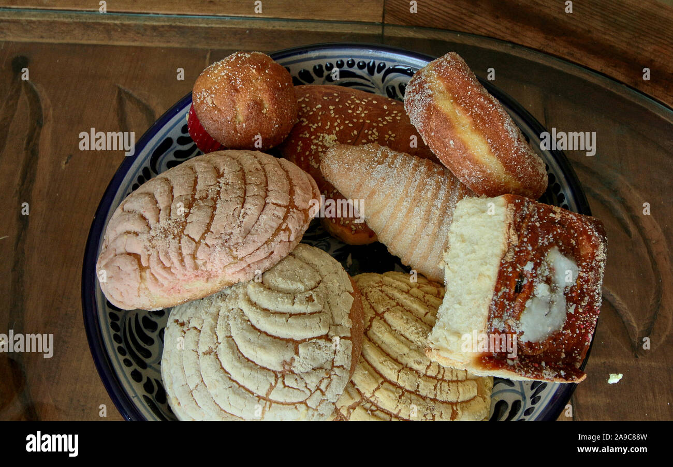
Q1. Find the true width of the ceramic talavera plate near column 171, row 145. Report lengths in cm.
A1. 32.6

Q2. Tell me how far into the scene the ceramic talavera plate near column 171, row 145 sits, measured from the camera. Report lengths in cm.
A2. 45.3

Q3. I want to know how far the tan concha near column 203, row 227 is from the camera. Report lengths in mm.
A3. 372

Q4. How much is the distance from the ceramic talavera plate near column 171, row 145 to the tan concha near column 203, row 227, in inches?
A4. 4.2

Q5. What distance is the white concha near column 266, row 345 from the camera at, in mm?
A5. 370

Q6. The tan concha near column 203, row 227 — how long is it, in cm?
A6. 13.5

